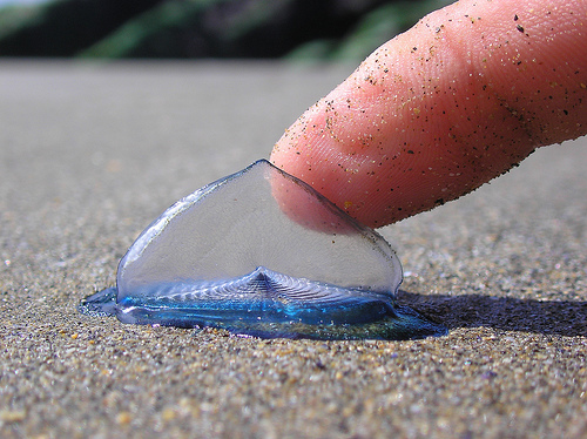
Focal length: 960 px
Input: Tell me the distance from the viewpoint to the jellyfish float.
a) 104 mm b) 201 mm
Output: a
Input: What's the z-distance of the point at (391, 120) from the camera?
a) 297 mm b) 102 mm c) 174 mm
Output: b
Input: Judging from the image, how far is the point at (538, 285) from the jellyfish float at pixel (263, 265)?
a) 71 mm b) 34 mm c) 8 mm d) 16 mm
Output: b
Input: Which one is more distant from the lens: the point at (167, 351) or the point at (490, 286)?
a) the point at (490, 286) b) the point at (167, 351)
Output: a
Input: depth of the point at (538, 285)
a) 205 mm b) 63 mm c) 113 mm
Output: c
Input: Estimate the distance that separates the point at (167, 351) and the point at (490, 286).
a) 169 mm b) 41 mm c) 84 mm d) 21 mm
Output: b
